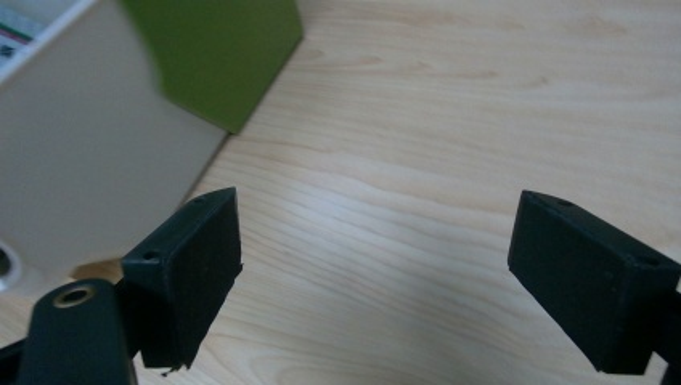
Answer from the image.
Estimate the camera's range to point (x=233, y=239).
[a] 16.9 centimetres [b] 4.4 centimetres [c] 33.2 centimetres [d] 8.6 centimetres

[d]

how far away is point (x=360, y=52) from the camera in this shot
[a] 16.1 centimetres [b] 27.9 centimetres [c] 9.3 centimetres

[b]

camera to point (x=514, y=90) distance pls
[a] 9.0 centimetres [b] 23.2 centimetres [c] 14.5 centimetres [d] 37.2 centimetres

[b]

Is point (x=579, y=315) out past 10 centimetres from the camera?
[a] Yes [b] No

[b]

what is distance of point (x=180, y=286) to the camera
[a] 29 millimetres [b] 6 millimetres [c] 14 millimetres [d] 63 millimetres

[d]

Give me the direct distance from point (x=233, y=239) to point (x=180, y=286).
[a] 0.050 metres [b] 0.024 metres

[b]

